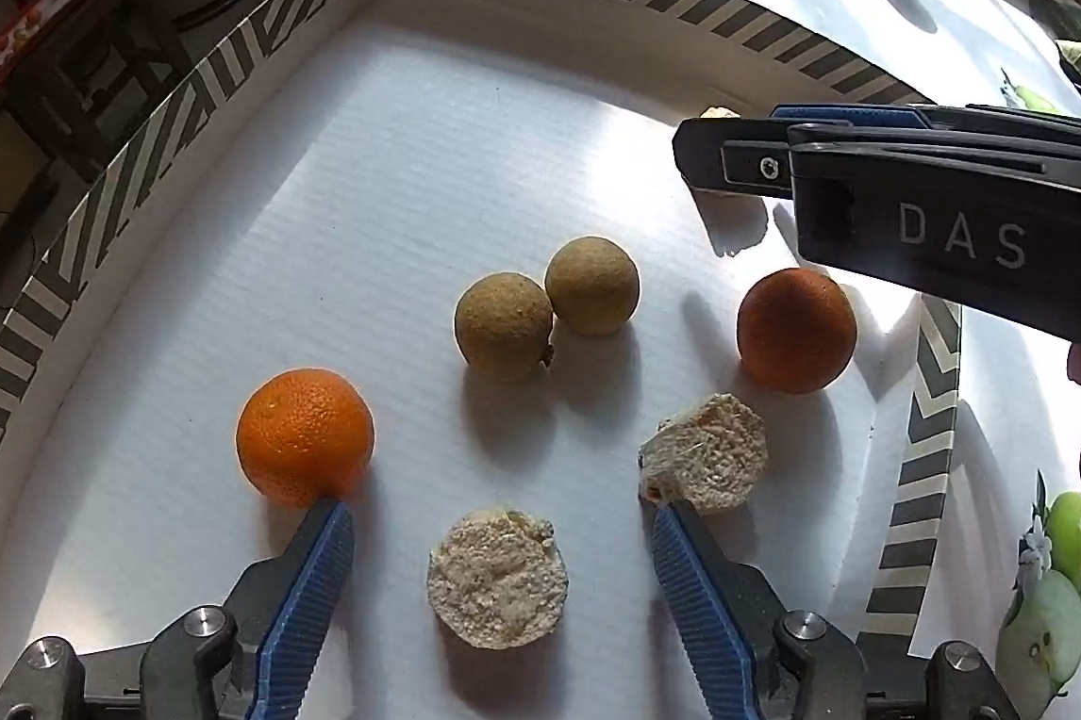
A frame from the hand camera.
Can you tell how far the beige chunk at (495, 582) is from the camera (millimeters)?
112 mm
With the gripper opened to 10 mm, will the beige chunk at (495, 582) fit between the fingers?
no
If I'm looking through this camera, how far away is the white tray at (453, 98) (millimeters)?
179 mm
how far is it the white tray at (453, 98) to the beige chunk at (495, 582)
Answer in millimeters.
150 mm
